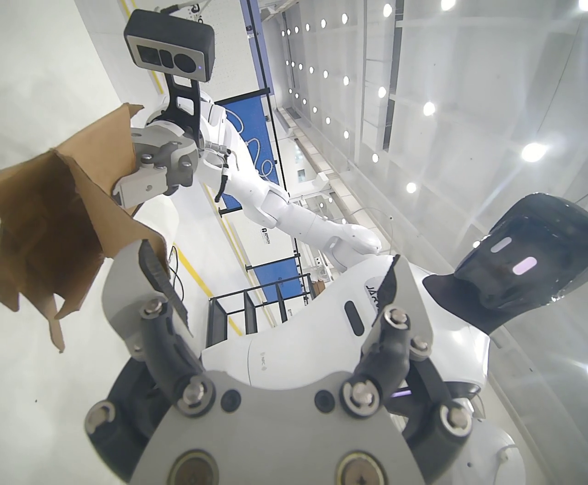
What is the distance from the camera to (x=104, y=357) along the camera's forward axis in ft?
1.03

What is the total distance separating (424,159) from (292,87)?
4.41 m

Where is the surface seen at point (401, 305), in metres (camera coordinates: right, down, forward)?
(0.049, 0.024, 0.089)

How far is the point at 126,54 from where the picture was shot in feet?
5.73

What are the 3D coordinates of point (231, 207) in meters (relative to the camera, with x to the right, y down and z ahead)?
(-0.805, -0.637, 3.581)

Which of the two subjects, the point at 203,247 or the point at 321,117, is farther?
the point at 321,117

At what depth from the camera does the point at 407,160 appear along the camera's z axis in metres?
4.16

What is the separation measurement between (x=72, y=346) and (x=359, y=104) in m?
5.87

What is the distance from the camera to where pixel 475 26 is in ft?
7.78

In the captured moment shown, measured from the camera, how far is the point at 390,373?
6.5 centimetres

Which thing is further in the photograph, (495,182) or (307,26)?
(307,26)

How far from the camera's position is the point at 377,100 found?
14.054ft

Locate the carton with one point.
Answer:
[49,207]

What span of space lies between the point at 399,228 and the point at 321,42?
4799 mm

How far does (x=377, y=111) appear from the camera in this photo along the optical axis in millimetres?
4407

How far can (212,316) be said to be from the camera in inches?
86.14

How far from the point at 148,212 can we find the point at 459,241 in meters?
4.61

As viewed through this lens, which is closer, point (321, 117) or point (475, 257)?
point (475, 257)
